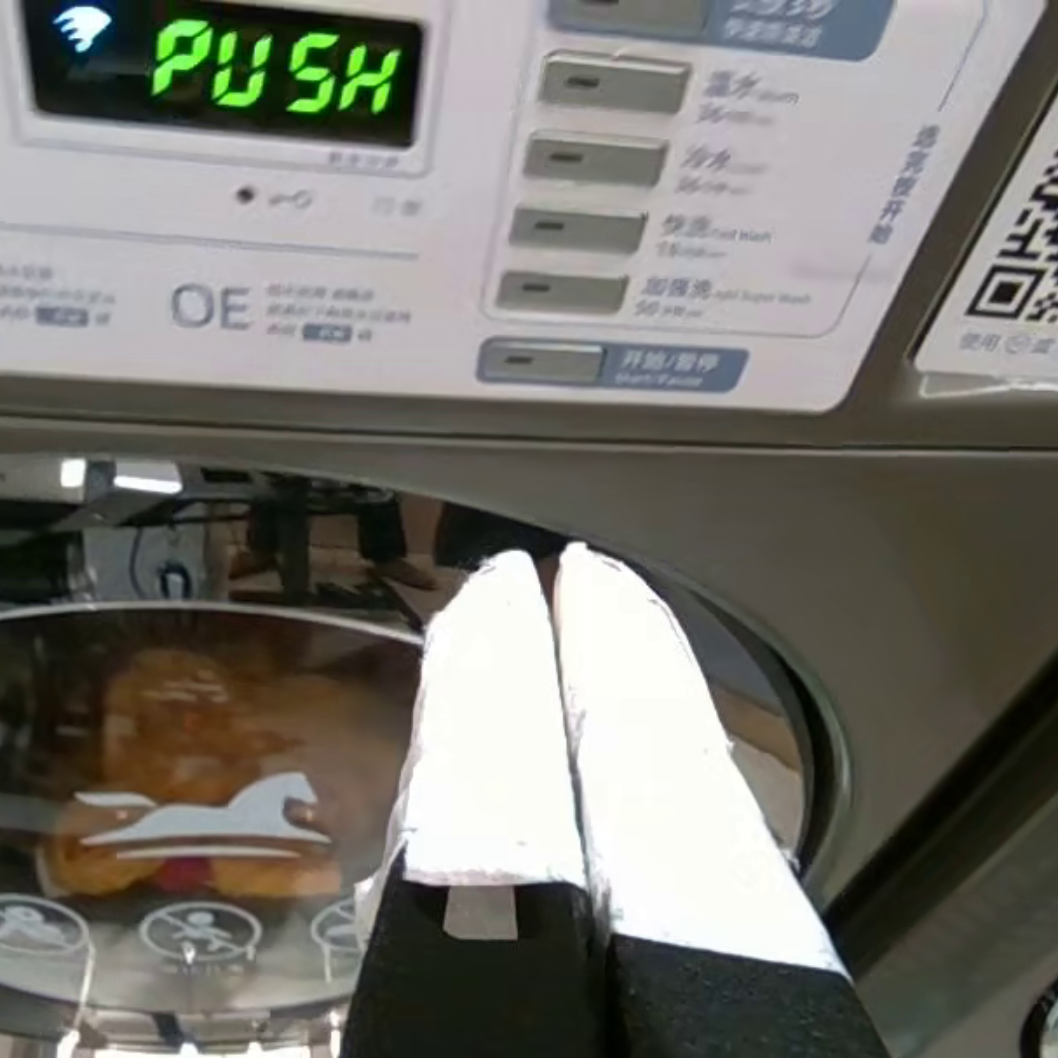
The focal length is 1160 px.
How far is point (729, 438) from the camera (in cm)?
29.7
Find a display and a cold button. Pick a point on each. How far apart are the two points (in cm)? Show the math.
Display: pixel (176, 63), depth ≈ 20.7 cm
Cold button: pixel (586, 81), depth ≈ 21.6 cm
Difference in the image plane ≈ 7.4 cm
Depth difference = 21.6 − 20.7 = 0.9 cm
Distance = √(difference in the image plane² + depth difference²) = √(7.4² + 0.9²) = 7.5 cm
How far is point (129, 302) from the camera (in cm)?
24.5
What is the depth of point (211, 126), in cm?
21.6
